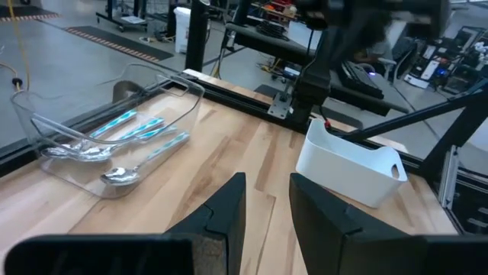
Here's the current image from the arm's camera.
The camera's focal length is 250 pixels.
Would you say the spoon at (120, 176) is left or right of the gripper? left
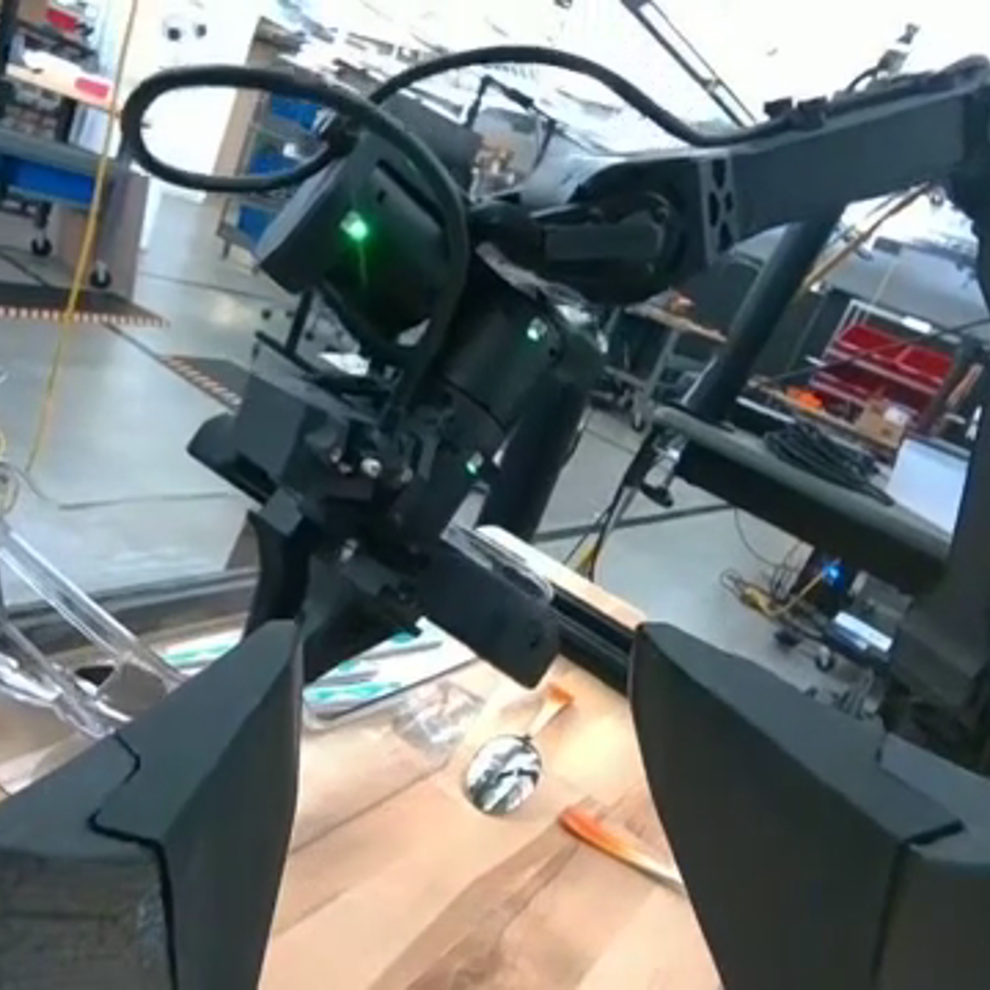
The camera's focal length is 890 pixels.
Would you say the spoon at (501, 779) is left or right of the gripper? right
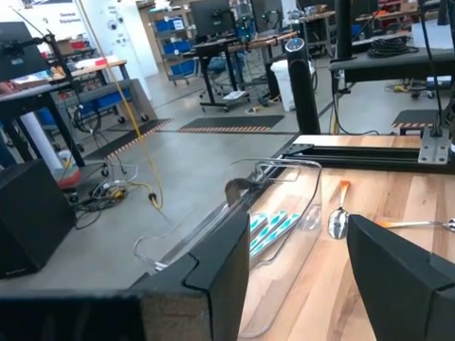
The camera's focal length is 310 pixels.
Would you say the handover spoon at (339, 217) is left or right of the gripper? right
